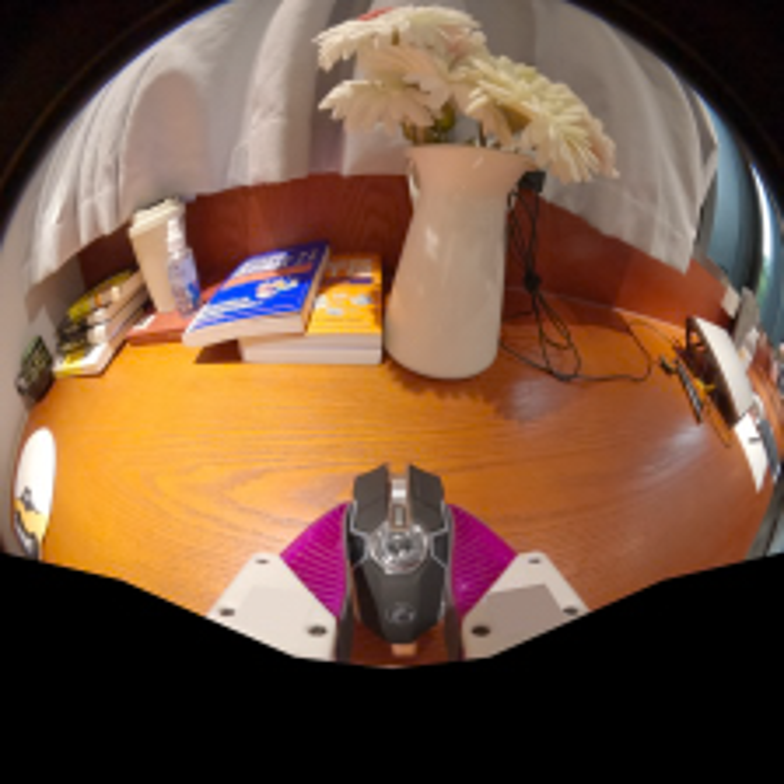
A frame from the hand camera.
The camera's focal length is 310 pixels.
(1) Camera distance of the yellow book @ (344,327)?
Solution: 299 millimeters
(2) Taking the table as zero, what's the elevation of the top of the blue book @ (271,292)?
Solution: 64 millimeters
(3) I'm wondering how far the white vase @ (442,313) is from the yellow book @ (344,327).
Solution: 98 millimeters
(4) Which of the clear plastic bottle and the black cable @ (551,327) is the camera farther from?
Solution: the black cable
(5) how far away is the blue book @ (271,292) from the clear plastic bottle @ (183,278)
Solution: 130 millimeters
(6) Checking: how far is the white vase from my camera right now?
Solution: 266 millimeters
